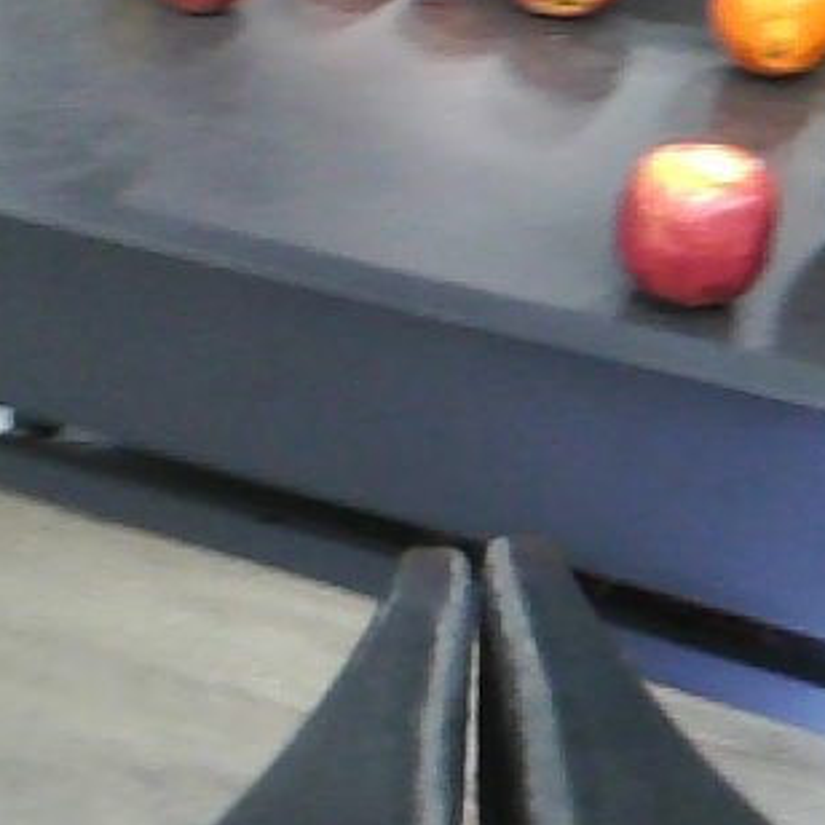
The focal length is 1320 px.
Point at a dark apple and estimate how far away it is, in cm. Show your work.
Pixel: (697, 218)
Edges: (685, 305), (708, 143)
Size in pixels = √((708 - 685)² + (305 - 143)²) = 164 px
Physical size ≈ 8.2 cm
Depth = focal length · physical size / size in pixels = 1320 · 8.2 / 164 = 66.0 cm
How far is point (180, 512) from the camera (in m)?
0.69
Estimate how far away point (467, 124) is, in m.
0.86
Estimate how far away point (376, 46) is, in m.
0.98
